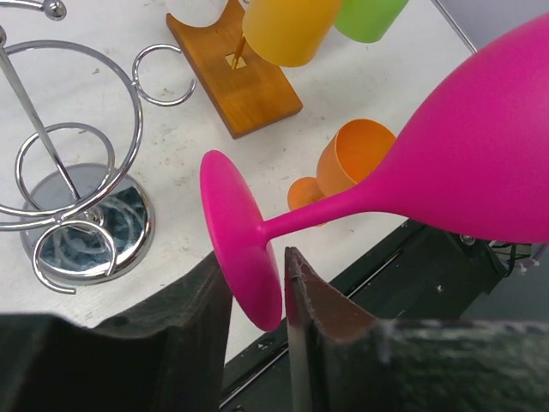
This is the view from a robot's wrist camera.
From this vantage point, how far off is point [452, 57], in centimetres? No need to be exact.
73
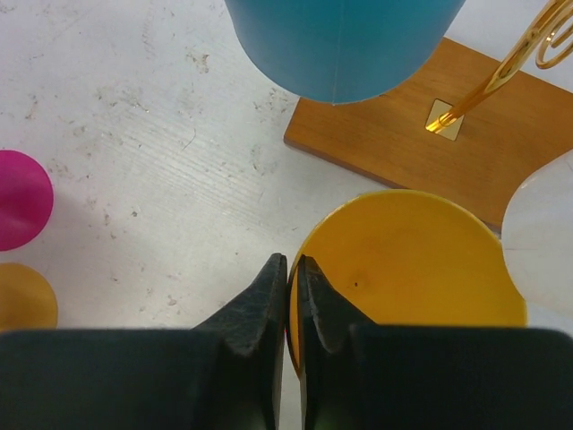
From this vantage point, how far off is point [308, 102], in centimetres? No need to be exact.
29
